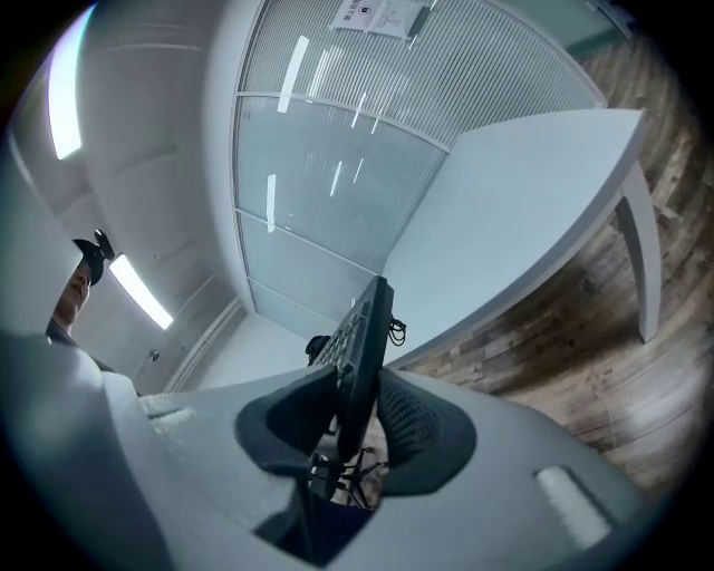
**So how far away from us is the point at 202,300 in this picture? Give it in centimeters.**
248.5

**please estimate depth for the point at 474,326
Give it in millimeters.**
251

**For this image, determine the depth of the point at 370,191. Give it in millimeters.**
1055

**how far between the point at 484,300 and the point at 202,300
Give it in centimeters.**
380.6

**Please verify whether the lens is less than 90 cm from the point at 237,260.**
No.

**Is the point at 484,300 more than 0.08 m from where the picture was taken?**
Yes.

